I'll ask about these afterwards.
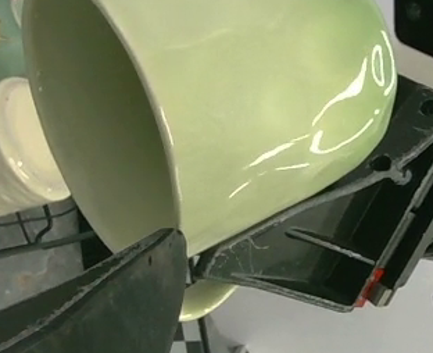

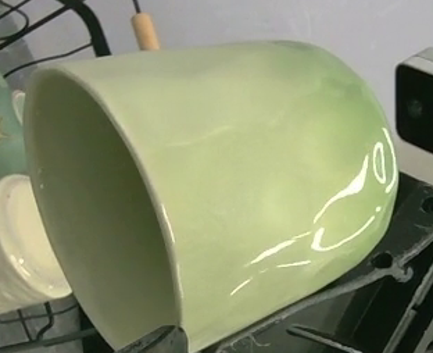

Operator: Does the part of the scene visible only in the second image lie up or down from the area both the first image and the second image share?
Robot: up
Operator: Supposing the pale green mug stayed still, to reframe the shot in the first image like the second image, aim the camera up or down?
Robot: up
